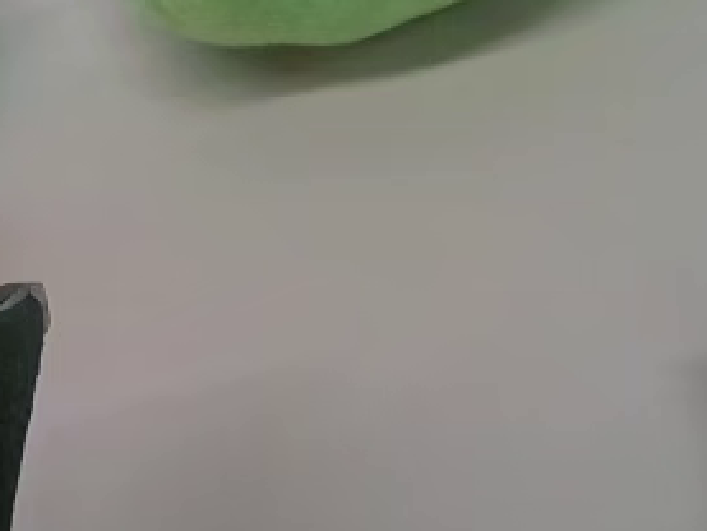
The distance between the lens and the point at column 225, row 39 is 17 cm.
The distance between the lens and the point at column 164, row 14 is 17 cm.
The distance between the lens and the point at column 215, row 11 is 17 cm.
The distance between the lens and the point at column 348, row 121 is 18 cm.
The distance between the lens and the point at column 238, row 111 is 19 cm.
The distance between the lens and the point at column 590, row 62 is 18 cm.
